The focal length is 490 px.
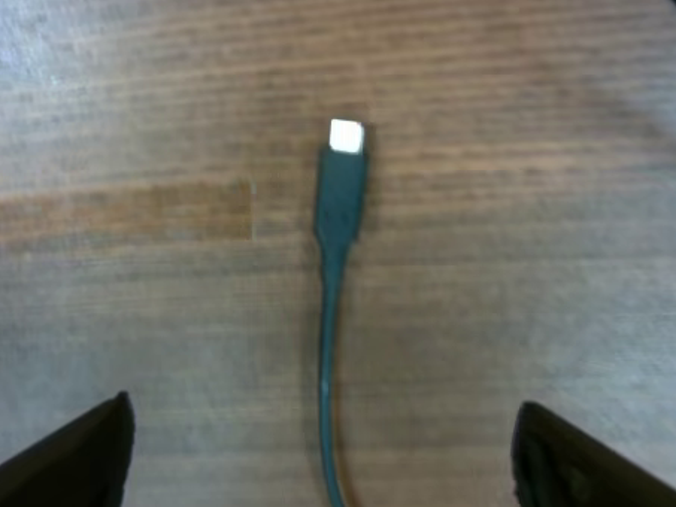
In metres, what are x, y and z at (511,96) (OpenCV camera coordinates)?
(0.042, -0.039, 0.119)

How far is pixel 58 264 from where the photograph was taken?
13.6cm

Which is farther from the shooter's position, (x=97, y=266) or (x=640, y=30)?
(x=97, y=266)

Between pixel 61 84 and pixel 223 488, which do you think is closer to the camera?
pixel 61 84

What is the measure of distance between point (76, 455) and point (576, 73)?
0.130 metres

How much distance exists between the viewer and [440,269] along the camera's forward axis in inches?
5.33

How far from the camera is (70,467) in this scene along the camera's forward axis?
0.232 ft

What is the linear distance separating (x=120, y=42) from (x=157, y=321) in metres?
0.077

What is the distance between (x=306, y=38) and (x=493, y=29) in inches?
1.73

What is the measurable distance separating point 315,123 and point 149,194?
0.159 ft

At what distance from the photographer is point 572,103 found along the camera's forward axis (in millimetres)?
119

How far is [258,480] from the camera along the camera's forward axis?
16.4 centimetres

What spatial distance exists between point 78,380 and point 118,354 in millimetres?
18

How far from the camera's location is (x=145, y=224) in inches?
5.17

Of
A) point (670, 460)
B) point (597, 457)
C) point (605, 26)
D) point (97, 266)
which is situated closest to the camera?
point (597, 457)

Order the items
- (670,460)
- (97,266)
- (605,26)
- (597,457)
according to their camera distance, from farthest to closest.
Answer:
(670,460), (97,266), (605,26), (597,457)

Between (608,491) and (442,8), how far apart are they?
0.331 ft

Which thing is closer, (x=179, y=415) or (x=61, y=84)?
(x=61, y=84)

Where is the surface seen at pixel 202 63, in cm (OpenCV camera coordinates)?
(-3.3, -4.7, 11.7)

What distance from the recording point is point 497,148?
0.405ft

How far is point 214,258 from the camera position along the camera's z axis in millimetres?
135

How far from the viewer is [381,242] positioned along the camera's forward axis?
0.435 feet

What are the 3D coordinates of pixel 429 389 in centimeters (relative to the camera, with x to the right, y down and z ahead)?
(2.8, 4.2, 15.0)
